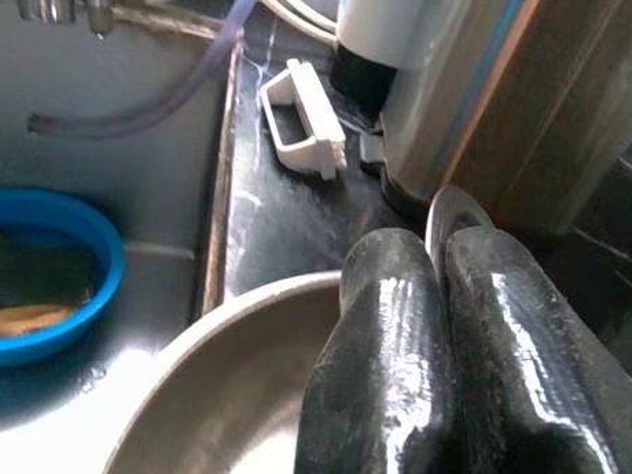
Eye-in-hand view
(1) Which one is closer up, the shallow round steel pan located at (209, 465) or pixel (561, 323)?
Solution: Pixel (561, 323).
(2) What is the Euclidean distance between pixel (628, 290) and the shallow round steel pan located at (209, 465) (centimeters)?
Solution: 26.1 centimetres.
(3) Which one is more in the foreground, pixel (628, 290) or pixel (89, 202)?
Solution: Pixel (628, 290).
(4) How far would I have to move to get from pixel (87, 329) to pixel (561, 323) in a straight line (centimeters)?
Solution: 43.8 centimetres.
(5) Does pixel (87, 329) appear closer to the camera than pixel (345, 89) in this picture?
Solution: No.
